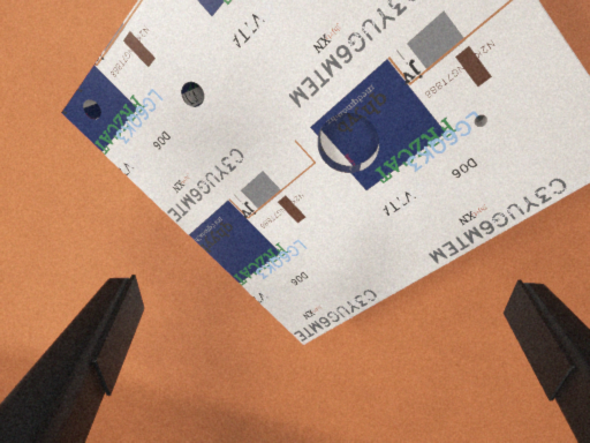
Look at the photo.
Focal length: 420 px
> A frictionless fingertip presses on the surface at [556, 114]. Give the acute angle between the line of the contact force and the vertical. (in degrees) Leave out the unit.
0
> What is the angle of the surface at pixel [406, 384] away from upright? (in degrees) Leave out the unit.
90
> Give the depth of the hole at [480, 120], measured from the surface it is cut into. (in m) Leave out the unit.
0.009
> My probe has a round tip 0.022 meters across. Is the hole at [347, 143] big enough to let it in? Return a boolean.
true
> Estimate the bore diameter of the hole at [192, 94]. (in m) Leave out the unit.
0.013
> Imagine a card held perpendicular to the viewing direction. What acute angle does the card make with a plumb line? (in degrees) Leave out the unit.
60
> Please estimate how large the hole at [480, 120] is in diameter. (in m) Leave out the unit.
0.006
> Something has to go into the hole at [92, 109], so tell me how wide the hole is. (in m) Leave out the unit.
0.011
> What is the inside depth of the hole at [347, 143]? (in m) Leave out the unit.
0.011
